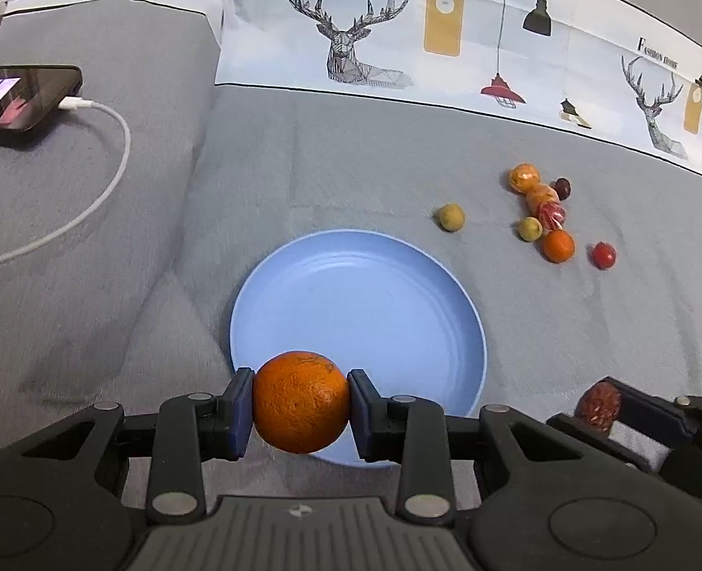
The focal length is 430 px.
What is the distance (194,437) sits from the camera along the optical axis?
0.081 meters

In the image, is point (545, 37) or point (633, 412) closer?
point (633, 412)

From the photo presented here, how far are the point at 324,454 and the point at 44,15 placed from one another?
1.523 ft

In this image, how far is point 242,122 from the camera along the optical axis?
18.19 inches

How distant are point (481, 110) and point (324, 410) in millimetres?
557

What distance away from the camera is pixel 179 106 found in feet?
1.017

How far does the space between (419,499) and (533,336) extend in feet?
1.136

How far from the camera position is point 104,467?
0.219 ft

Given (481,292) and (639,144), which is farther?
(639,144)

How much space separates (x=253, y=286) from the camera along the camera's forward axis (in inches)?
12.77

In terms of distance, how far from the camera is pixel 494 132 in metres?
0.538

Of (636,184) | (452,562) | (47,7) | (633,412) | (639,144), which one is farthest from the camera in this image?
(639,144)

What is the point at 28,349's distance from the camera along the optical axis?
0.160 m

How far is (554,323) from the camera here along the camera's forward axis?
38.4 centimetres

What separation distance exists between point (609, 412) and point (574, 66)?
675 millimetres

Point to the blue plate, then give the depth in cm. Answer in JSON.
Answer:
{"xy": [357, 293], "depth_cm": 35.8}

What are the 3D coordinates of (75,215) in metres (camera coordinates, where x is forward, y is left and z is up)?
(0.201, 0.152, 0.039)

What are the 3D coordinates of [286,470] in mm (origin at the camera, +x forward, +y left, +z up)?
(277, 42, -129)
